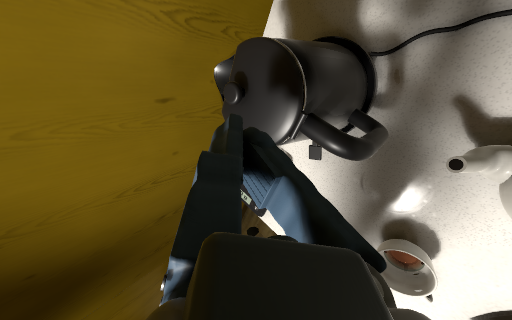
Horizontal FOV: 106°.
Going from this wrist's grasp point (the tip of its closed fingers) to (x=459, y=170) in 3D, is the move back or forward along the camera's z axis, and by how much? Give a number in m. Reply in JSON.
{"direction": "forward", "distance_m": 0.054}

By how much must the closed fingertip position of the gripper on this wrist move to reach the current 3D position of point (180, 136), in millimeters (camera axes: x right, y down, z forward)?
(-284, -73, 614)

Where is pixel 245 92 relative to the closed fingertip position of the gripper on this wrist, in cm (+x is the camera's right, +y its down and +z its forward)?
(0.2, -5.5, 6.5)

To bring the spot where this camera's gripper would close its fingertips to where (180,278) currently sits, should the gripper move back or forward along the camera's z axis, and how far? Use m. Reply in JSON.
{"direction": "back", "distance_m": 0.096}

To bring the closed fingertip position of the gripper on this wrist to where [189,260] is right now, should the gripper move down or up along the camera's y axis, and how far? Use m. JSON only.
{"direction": "down", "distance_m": 0.047}

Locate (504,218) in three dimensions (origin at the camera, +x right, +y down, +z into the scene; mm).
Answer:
(351, 83, 273)

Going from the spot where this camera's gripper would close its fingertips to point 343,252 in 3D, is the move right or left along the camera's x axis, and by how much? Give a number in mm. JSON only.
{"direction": "right", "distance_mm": 30}

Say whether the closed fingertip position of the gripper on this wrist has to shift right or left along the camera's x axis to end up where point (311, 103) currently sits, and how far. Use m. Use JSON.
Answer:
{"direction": "right", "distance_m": 0.071}

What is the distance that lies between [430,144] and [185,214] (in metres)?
0.380

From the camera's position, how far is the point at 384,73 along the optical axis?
31.0 cm

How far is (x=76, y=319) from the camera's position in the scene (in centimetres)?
99.0

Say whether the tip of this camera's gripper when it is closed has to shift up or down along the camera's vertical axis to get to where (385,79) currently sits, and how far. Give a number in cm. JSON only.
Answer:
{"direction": "up", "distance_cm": 11.0}

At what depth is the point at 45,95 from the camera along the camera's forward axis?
0.411m

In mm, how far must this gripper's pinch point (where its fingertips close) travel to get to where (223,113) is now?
114

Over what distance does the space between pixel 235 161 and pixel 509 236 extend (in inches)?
16.83

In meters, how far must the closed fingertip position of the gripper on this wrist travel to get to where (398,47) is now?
0.302

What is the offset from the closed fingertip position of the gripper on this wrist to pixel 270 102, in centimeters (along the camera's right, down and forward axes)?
(2.9, -4.0, 4.9)

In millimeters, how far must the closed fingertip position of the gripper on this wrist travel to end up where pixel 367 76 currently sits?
281

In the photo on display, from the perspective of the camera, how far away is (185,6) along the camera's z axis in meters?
0.504

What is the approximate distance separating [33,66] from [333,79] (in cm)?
55.0
